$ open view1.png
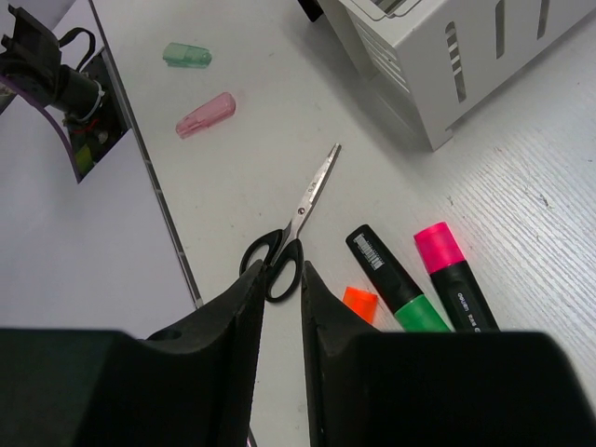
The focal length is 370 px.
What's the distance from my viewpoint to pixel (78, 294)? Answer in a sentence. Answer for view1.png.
The estimated depth of pixel (78, 294) from the camera is 47.8cm.
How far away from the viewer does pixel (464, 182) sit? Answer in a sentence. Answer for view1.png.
The camera is separated from pixel (464, 182) by 28.1cm.
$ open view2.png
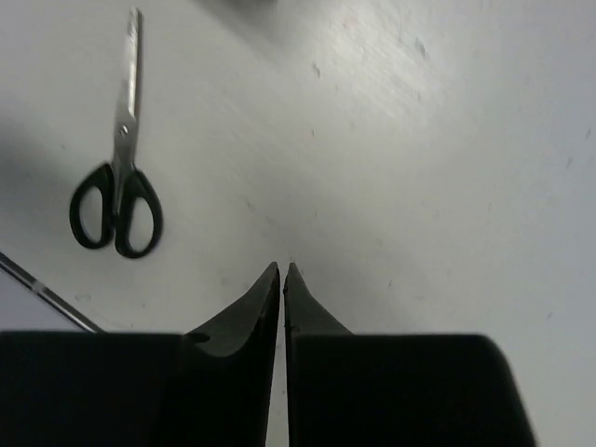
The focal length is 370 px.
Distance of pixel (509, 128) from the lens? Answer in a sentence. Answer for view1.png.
The image puts pixel (509, 128) at a depth of 27.4cm.
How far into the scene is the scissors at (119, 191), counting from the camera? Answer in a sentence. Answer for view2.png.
From the lens, the scissors at (119, 191) are about 24.6cm away.
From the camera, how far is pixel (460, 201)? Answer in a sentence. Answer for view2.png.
Pixel (460, 201) has a depth from the camera of 22.9cm.
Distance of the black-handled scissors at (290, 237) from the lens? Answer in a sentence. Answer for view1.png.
The camera is separated from the black-handled scissors at (290, 237) by 34.1cm.
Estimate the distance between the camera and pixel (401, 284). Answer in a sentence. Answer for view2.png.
Seen from the camera, pixel (401, 284) lies at a depth of 24.7cm.
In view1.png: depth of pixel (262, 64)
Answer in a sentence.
The distance from the camera to pixel (262, 64) is 41.7cm.
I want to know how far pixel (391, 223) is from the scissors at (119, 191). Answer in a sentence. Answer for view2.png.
The scissors at (119, 191) lie at a distance from pixel (391, 223) of about 18.3cm.
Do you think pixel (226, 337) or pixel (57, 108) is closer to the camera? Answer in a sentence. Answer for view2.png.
Measured from the camera, the closer of pixel (226, 337) and pixel (57, 108) is pixel (226, 337).
